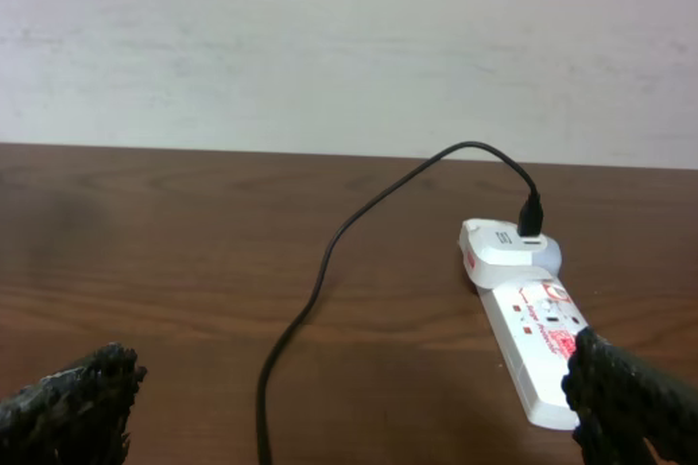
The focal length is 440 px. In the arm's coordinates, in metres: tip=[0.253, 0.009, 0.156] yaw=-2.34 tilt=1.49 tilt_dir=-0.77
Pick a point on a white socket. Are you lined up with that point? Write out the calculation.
White socket: pixel (535, 322)
Where the gripper would land, going straight down: below the picture
Gap right in the picture ≈ 0.139 m
Gap up in the picture ≈ 0.168 m
Picture right, in the arm's axes = (cos(yaw), sin(yaw)) = (cos(-2.34), sin(-2.34)) = (-0.696, -0.718)
Picture up, in the arm's axes = (-sin(yaw), cos(yaw)) = (0.718, -0.696)
Move = gap right × picture right + gap up × picture up = 0.139 × (-0.696, -0.718) + 0.168 × (0.718, -0.696) = (0.024, -0.217) m
Target = tip + move = (0.253, 0.009) + (0.024, -0.217) = (0.277, -0.208) m
Distance to move = √(0.024² + (-0.217)²) = 0.218 m
Lined up (within 0.02 m)? 0.218 ≥ 0.02, so no
